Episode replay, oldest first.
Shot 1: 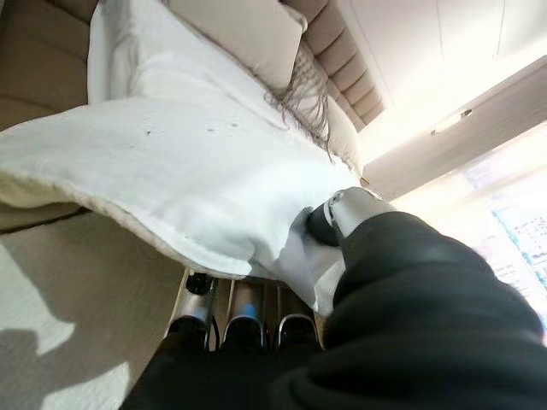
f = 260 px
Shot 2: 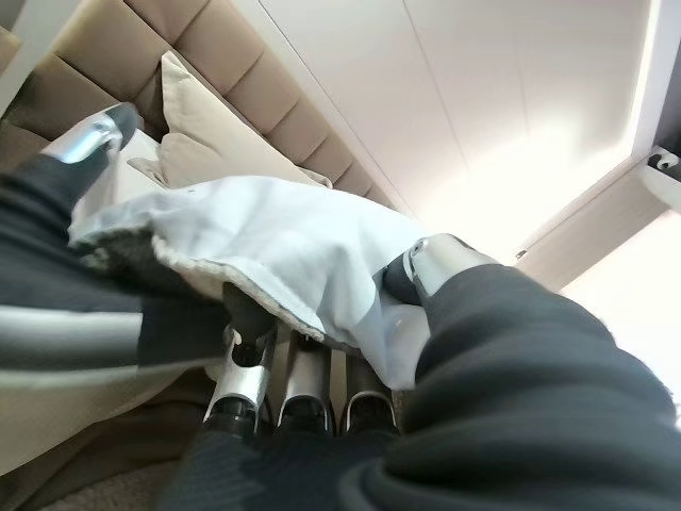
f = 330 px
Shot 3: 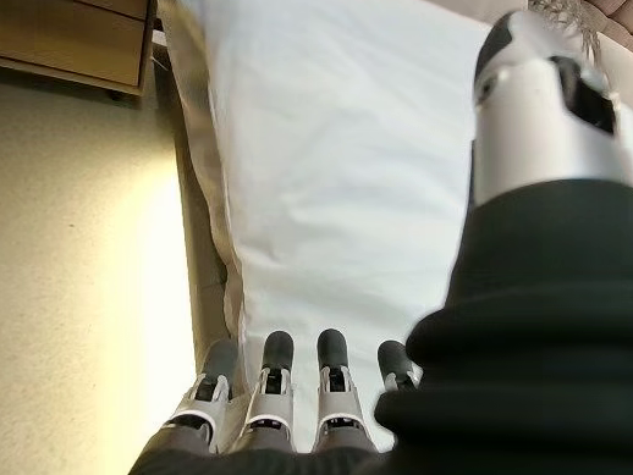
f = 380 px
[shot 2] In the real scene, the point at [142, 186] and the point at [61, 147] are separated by 55 centimeters, point to point.
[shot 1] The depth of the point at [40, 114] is 42 centimeters.
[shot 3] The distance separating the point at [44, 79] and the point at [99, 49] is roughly 13 centimeters.
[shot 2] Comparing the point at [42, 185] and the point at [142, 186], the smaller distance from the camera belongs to the point at [42, 185].
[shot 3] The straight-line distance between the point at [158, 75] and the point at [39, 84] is 21 centimeters.
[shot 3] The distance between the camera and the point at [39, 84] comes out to 67 centimeters.
